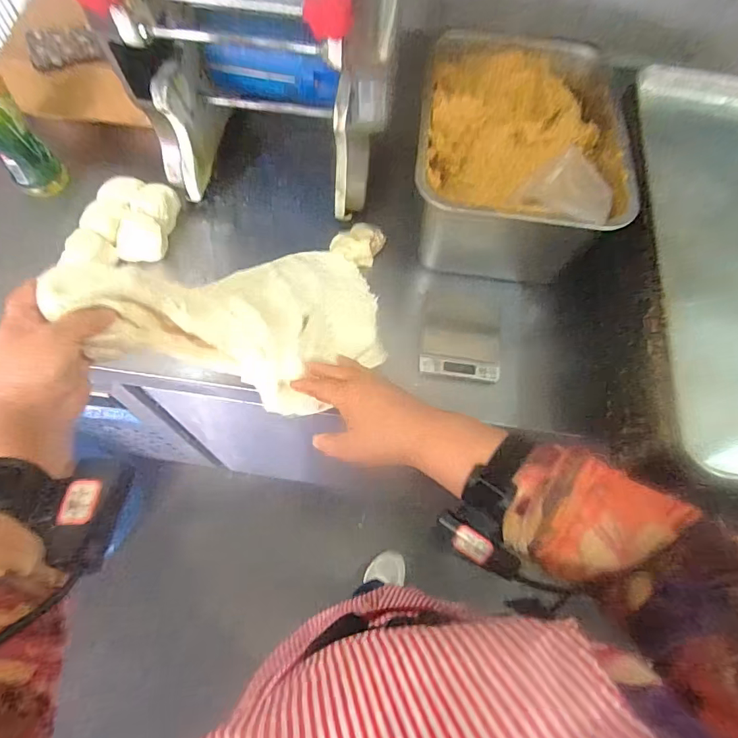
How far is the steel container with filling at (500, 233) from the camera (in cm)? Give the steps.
Endpoints: (522, 36), (522, 283)
True span ≈ 34.3 cm
Span in pixels = 283 − 36 = 247 px
Focal length ≈ 450 px
Distance = focal length × true span / span in pixels = 450 × 34.3 / 247 = 62.5 cm
